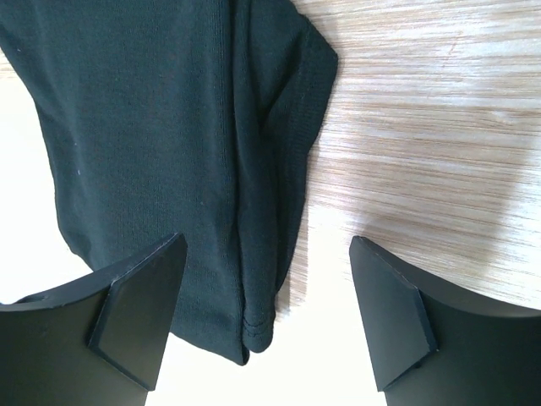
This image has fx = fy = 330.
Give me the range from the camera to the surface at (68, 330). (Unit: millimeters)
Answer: 65
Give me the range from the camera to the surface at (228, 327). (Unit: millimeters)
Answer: 184
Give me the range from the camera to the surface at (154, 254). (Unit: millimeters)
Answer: 113
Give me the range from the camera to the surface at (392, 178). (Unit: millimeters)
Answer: 134
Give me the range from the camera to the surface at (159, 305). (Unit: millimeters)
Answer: 116
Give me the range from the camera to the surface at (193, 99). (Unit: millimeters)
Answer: 148
